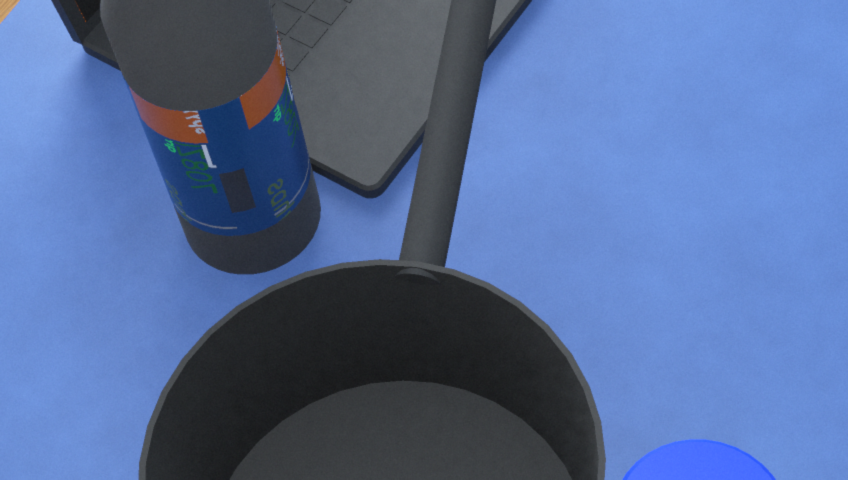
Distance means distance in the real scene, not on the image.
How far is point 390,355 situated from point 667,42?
26.2 centimetres

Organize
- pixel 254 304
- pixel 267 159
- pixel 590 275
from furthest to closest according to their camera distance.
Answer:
pixel 590 275, pixel 267 159, pixel 254 304

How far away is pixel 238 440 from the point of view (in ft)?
2.746

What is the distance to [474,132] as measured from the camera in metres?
0.949

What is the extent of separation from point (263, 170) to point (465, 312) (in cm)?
12.9

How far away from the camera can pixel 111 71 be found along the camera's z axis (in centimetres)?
99.3

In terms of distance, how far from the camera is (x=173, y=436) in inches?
30.16

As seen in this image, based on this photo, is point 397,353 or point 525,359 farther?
point 397,353

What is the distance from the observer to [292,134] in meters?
0.848

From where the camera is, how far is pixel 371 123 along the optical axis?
943 mm

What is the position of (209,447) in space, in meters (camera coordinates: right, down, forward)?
(-0.102, 0.099, 0.811)

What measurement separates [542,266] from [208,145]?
197mm

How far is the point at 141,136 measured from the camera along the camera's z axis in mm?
967

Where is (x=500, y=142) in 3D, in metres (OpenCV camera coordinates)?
(0.042, -0.054, 0.944)

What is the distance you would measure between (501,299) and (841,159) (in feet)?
0.842

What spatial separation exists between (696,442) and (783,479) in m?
0.150

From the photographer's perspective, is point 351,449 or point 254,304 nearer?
point 254,304

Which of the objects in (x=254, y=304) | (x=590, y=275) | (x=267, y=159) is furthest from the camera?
(x=590, y=275)

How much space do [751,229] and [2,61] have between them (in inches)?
17.56

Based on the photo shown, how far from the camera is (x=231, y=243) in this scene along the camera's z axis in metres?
0.886

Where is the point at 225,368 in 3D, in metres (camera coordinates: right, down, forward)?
(-0.092, 0.060, 0.790)

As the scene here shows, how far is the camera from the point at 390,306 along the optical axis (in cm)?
80.5

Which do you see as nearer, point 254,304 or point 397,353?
point 254,304
